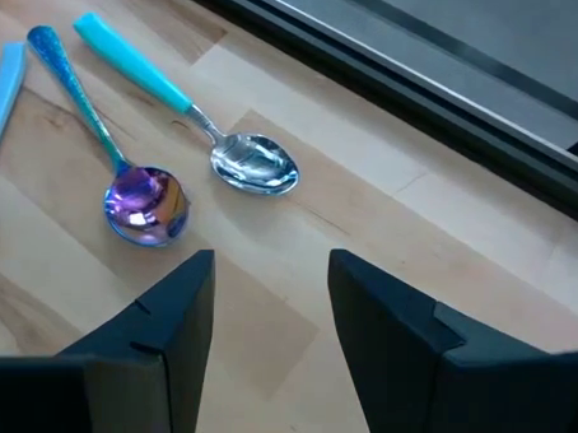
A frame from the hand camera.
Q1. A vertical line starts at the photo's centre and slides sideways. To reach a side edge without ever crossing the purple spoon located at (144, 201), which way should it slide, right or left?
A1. right

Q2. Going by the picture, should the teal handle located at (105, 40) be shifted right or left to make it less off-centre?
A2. right

